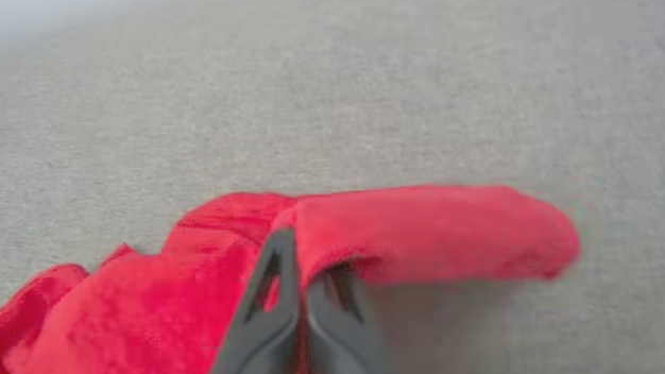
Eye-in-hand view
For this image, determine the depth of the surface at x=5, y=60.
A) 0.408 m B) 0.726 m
A) 0.408 m
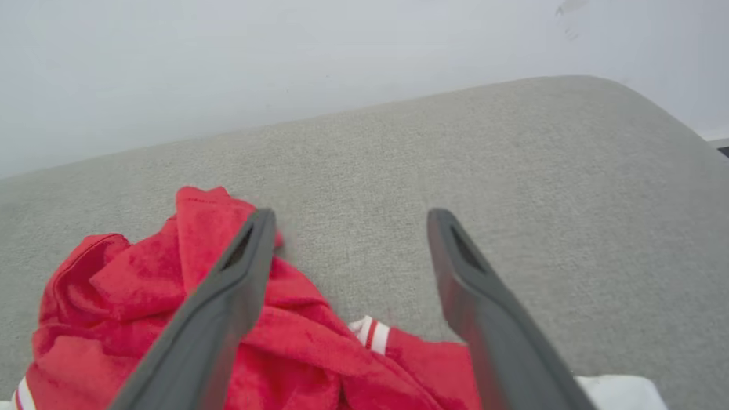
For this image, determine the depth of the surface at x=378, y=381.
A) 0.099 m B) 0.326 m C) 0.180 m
C) 0.180 m
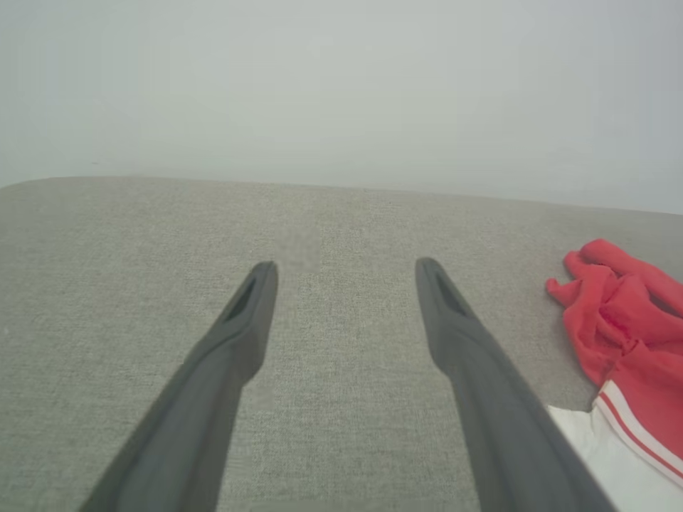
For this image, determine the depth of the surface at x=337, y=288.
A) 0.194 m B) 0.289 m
B) 0.289 m
